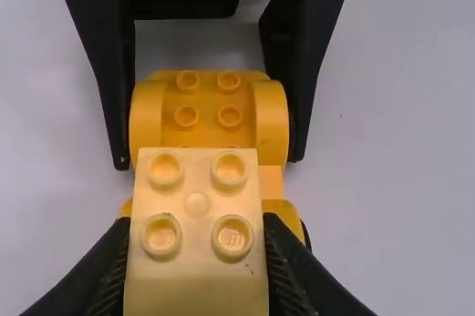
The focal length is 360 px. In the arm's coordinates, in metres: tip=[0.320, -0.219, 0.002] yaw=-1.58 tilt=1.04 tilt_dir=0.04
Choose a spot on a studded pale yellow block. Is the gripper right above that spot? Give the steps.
Studded pale yellow block: pixel (196, 266)
Spot straight below the gripper: (199, 235)
Gap right in the image: about 0.000 m
Gap up in the image: about -0.009 m
Image right, in the arm's axes = (cos(yaw), sin(yaw)) = (cos(-1.58), sin(-1.58)) = (-0.009, -1.000)
Image up, in the arm's axes = (-sin(yaw), cos(yaw)) = (1.000, -0.009)
Move = gap right * image right + gap up * image up = 0.000 * (-0.009, -1.000) + (-0.009) * (1.000, -0.009) = (-0.009, 0.000) m
Goal = tip + move = (0.320, -0.219) + (-0.009, 0.000) = (0.311, -0.219) m
Distance to move = sqrt((-0.009)^2 + 0.000^2) = 0.009 m
Lined up (within 0.02 m)? 0.009 < 0.02, so yes
